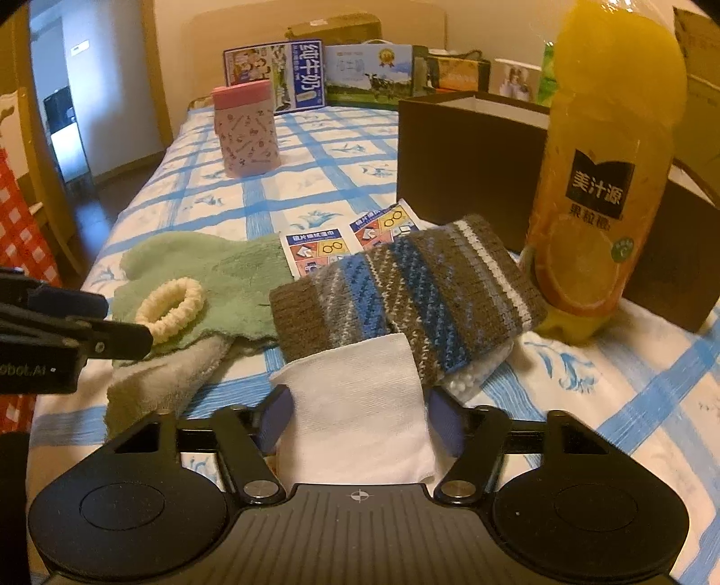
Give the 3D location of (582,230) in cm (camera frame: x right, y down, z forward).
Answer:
(12.7, -4.6, 15.9)

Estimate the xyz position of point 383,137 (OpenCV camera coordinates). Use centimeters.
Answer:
(4.3, -31.6, 55.7)

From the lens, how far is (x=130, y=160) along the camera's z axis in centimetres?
214.5

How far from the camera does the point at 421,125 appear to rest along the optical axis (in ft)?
0.848

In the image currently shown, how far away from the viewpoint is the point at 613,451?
0.059 metres

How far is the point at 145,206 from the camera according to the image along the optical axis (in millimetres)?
386

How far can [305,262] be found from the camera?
22.2 centimetres

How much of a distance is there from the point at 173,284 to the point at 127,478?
0.547ft

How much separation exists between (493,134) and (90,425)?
0.355m

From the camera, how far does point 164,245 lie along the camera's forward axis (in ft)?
0.833

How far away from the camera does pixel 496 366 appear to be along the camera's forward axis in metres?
0.191

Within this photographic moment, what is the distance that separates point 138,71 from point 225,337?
2906 millimetres

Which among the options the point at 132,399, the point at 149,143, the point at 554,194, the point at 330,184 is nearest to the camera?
the point at 132,399

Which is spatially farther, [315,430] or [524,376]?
[524,376]

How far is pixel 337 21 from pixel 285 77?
0.759 meters

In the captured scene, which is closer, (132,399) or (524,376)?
(132,399)

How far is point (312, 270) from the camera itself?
0.219 metres
